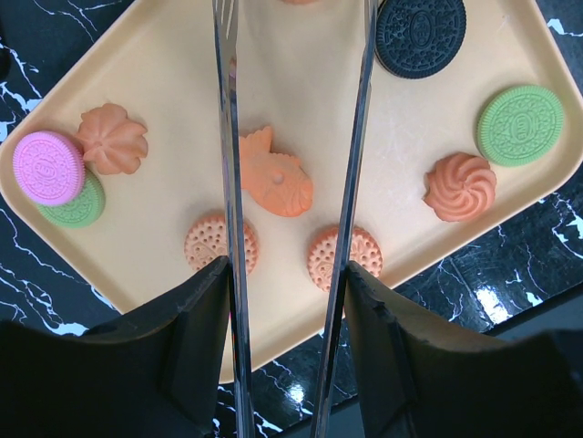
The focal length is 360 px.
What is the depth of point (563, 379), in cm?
3.5
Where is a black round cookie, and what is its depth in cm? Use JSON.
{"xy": [420, 32], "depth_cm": 17.9}
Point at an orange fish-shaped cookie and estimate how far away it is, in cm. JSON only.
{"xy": [274, 178], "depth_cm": 20.7}
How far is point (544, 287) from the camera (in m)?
0.242
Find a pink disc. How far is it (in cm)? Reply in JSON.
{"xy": [47, 163], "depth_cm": 21.1}
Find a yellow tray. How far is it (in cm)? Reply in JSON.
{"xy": [152, 66], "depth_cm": 20.3}
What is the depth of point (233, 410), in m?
0.297
